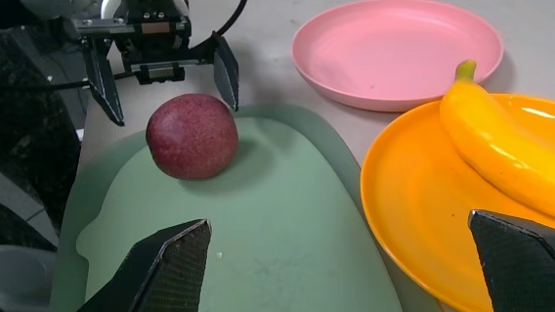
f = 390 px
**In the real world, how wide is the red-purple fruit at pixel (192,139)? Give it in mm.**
60 mm

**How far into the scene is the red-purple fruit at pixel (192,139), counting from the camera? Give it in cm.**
25.5 cm

